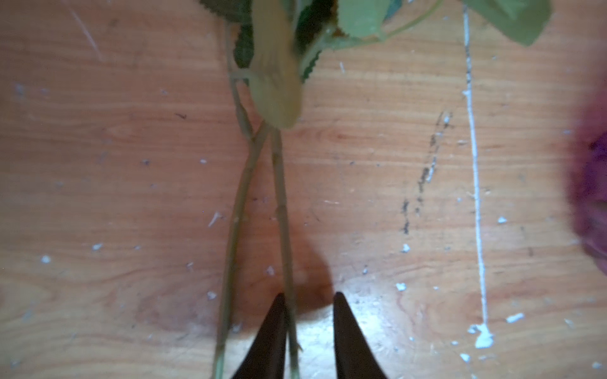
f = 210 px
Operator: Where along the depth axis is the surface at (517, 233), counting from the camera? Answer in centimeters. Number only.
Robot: 11.3
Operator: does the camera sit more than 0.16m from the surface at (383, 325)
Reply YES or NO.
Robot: NO
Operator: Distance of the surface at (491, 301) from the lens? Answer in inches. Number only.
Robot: 4.5
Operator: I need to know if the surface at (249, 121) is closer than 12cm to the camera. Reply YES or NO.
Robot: YES
